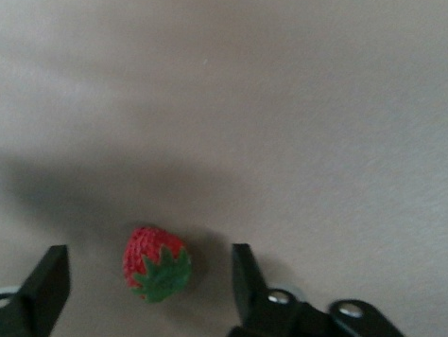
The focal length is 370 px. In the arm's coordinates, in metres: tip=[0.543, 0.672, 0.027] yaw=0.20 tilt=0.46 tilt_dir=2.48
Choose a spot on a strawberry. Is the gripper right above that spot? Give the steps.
Strawberry: pixel (156, 257)
Spot straight below the gripper: (153, 255)
Offset right in the image ≈ 0.002 m
Offset up in the image ≈ 0.000 m
Image right, in the arm's axes = (cos(yaw), sin(yaw)) = (cos(0.20), sin(0.20)) = (0.980, 0.199)
Image up, in the arm's axes = (-sin(yaw), cos(yaw)) = (-0.199, 0.980)
Move = offset right * image right + offset up * image up = 0.002 * (0.980, 0.199) + 0.000 * (-0.199, 0.980) = (0.002, 0.000) m
Target = tip + move = (0.543, 0.672) + (0.002, 0.000) = (0.545, 0.672) m
Length of the move = sqrt(0.002^2 + 0.000^2) = 0.002 m
Lined up (within 0.02 m)? 0.002 < 0.02, so yes
